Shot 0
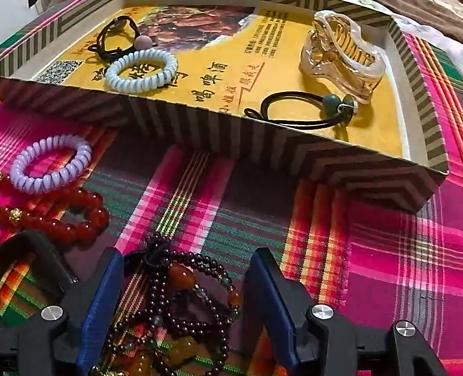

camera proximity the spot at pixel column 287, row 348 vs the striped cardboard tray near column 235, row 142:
the spot at pixel column 287, row 348
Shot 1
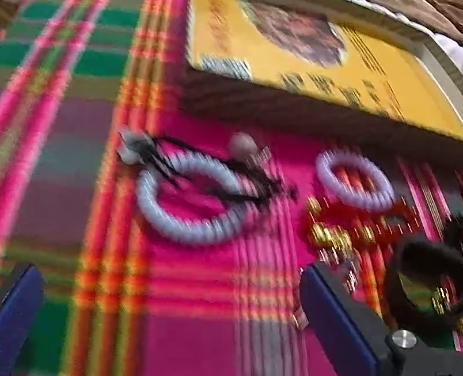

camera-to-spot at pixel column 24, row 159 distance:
16.4 centimeters
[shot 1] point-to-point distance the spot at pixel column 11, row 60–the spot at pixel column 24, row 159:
10.0 centimeters
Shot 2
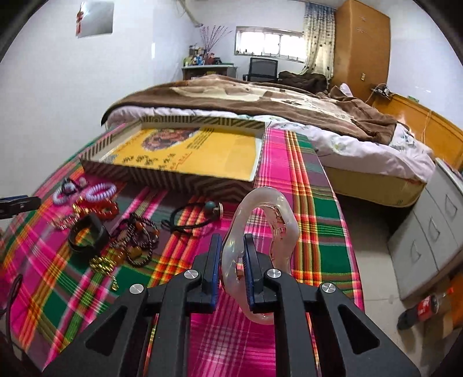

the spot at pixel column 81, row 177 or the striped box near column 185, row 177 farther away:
the spot at pixel column 81, row 177
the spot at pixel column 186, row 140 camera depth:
34.7 centimeters
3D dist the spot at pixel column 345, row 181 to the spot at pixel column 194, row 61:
270.0 centimeters
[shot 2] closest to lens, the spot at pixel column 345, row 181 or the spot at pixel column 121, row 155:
the spot at pixel column 121, row 155
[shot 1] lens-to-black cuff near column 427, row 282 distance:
19.1 centimeters
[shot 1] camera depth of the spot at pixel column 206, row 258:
16.2 centimeters
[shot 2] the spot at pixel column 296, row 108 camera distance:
87.2 centimeters
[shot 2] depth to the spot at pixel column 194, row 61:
214.2 centimeters
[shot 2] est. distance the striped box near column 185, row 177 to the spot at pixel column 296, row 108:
91.4 centimeters
